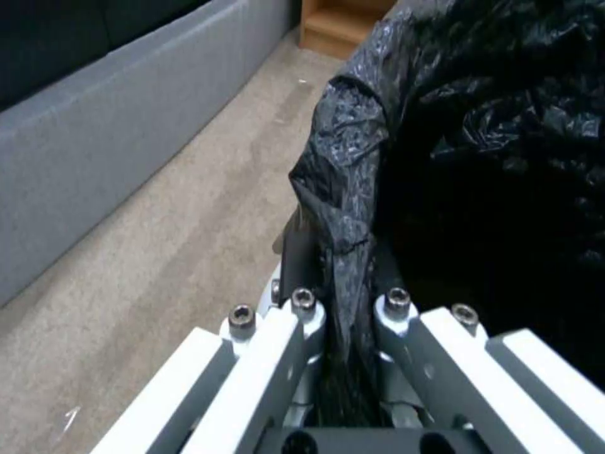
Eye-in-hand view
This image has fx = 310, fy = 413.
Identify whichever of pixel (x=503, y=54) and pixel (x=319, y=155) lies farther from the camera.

Farther: pixel (x=503, y=54)

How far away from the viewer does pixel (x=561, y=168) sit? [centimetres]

The depth is 17.1 centimetres.

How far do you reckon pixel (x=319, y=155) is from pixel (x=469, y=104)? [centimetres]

Best guess: 10.5 centimetres.

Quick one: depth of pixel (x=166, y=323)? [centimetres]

That's 44.6 centimetres.

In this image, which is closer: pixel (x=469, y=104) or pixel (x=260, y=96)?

Pixel (x=469, y=104) is nearer.

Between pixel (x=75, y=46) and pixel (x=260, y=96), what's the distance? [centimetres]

They're about 46.3 centimetres apart.

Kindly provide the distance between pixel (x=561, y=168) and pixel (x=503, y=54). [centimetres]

Around 6.1 centimetres, point to point.

